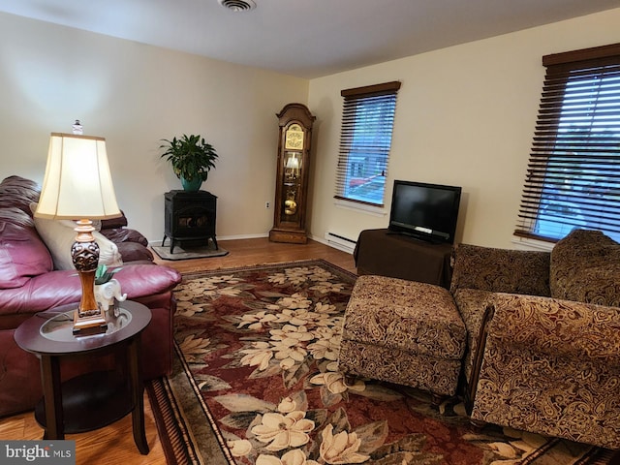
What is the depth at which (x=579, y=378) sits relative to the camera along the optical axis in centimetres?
145

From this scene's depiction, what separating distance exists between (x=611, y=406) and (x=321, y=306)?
1.93 m

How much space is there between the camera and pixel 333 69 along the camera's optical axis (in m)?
4.61

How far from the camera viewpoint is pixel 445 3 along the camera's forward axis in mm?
2516

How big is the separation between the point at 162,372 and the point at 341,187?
3.57m

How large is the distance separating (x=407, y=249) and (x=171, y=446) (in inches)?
92.9

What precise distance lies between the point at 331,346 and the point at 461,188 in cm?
194

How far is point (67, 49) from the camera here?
367cm

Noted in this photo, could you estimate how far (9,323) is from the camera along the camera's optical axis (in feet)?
4.75

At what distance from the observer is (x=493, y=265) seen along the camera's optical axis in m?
2.31

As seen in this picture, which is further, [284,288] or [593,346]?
[284,288]

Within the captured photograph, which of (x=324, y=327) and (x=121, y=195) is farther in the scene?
(x=121, y=195)

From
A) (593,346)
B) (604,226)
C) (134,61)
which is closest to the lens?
(593,346)

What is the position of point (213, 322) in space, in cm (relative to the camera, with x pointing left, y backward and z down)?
(71, -259, 66)

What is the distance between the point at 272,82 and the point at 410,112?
7.05 feet

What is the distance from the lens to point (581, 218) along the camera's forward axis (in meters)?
2.62

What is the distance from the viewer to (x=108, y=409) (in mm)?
1397

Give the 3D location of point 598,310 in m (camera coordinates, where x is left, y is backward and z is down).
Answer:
(-1.13, -1.37, 0.30)

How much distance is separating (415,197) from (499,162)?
2.60 ft

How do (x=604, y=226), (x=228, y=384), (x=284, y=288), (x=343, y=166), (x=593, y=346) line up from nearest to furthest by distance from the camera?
(x=593, y=346) < (x=228, y=384) < (x=604, y=226) < (x=284, y=288) < (x=343, y=166)

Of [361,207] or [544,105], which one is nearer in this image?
[544,105]

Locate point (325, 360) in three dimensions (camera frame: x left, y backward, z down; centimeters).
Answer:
(-9, -219, 80)

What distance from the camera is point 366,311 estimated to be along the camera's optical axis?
5.98 ft
